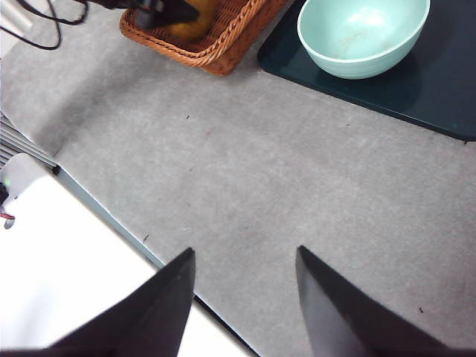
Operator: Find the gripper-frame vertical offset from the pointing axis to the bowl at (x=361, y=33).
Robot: Up: 85 mm.
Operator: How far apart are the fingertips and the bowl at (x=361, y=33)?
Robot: 334 mm.
